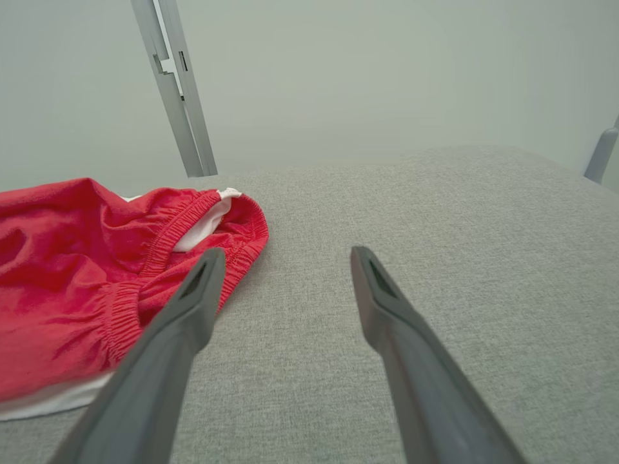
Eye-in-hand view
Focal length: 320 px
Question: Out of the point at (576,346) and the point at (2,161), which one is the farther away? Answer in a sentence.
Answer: The point at (2,161) is further away.

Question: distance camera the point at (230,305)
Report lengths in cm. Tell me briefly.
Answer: Looks like 22.2 centimetres.

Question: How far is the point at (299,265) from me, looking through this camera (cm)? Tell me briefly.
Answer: Depth: 25.2 centimetres.

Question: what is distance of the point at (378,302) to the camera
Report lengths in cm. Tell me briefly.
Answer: Maybe 8.5 centimetres.

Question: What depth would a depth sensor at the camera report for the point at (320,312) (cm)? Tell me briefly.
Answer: Depth: 21.5 centimetres.

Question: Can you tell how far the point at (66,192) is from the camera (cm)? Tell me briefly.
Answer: 20.3 centimetres.

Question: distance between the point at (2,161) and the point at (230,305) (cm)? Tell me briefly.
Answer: Looks like 82.1 centimetres.

